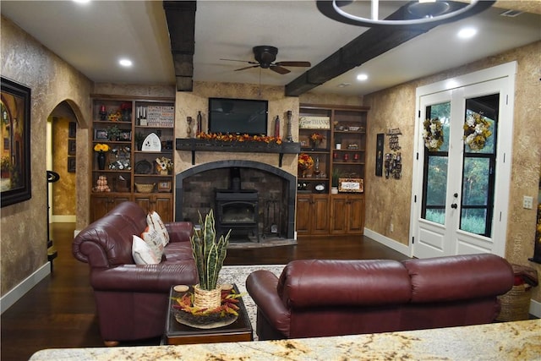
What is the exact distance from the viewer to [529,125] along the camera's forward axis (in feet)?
13.3

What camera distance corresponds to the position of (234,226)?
6.77 metres

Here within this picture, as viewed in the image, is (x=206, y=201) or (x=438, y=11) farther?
(x=206, y=201)

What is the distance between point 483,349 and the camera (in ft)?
3.82

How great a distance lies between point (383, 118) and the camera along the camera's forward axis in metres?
7.16

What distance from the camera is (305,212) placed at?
7.49 metres

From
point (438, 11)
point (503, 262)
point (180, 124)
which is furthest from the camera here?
point (180, 124)

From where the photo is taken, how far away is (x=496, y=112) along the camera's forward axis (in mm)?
4520

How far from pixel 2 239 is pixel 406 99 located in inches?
223

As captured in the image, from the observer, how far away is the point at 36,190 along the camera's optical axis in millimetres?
4508

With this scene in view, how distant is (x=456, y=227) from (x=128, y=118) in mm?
5652

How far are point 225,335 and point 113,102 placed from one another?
20.8 feet

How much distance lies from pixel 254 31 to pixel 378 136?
13.6 ft

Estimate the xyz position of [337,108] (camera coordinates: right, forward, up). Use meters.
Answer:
(1.26, 7.56, 1.35)

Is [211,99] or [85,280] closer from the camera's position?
[85,280]

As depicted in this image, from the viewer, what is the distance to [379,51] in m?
3.76

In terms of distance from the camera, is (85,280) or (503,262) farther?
(85,280)

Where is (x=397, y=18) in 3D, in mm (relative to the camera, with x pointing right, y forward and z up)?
(989, 3123, 1261)

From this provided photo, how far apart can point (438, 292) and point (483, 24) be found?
2611 millimetres

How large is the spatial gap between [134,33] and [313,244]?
4.35 meters

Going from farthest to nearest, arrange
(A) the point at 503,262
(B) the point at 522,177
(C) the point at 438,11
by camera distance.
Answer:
(B) the point at 522,177
(A) the point at 503,262
(C) the point at 438,11

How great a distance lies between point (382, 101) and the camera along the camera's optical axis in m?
7.16

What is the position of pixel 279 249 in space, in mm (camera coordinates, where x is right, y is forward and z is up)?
(143, 6477, -1117)
